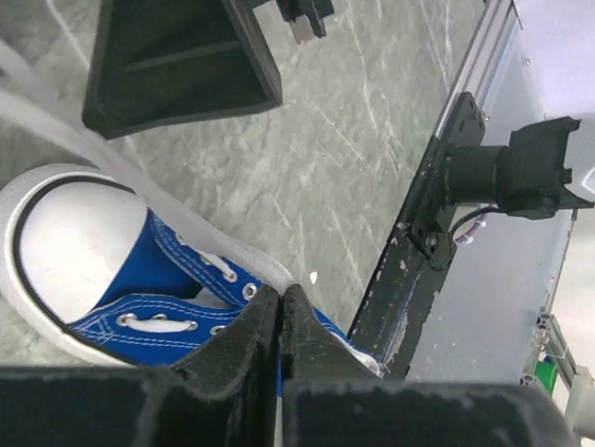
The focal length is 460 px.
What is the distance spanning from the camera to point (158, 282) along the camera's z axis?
23.6 centimetres

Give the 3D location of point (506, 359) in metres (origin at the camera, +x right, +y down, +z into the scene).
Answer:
(0.336, 0.218, 0.722)

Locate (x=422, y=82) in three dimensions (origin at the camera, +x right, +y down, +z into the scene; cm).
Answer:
(13.1, -14.8, 48.1)

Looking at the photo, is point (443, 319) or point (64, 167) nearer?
point (64, 167)

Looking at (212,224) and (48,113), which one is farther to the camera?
(212,224)

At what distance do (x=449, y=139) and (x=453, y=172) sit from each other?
4.3 centimetres

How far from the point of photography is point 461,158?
49.0cm

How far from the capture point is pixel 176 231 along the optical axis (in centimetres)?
24.0

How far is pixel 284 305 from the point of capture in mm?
119

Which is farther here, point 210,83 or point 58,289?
point 58,289

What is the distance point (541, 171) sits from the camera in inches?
16.52

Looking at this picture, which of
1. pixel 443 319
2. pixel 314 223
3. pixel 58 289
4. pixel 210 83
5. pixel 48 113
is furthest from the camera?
pixel 443 319

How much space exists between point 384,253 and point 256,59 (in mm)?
338

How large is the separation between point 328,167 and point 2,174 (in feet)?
0.775

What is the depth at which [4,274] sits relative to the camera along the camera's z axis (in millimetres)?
198

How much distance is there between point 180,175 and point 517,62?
56.3 cm

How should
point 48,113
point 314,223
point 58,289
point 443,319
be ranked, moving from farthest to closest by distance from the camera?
1. point 443,319
2. point 314,223
3. point 48,113
4. point 58,289

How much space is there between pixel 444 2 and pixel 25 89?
0.441m

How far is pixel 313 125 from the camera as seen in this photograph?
36.9 cm

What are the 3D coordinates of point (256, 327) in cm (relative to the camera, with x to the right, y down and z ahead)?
(-0.9, 2.3, 10.2)

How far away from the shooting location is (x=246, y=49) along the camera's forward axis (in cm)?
14.1

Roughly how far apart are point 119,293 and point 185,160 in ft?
0.327

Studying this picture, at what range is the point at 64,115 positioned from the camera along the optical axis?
0.238m
